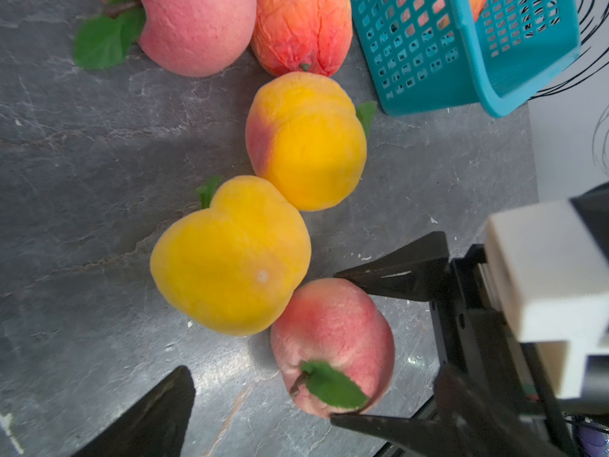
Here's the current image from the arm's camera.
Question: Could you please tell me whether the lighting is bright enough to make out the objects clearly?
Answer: Yes, it is bright enough

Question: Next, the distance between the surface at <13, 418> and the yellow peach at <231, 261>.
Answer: About 12.4 cm.

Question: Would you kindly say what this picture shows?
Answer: Several peach-like fruits, some yellow and some pink, lie on a grey surface near a teal basket, with black gripper jaws around a pink one.

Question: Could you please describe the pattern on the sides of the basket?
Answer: A grid of small holes

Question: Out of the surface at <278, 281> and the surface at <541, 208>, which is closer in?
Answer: The surface at <541, 208>.

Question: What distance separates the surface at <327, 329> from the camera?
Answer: About 13.5 cm.

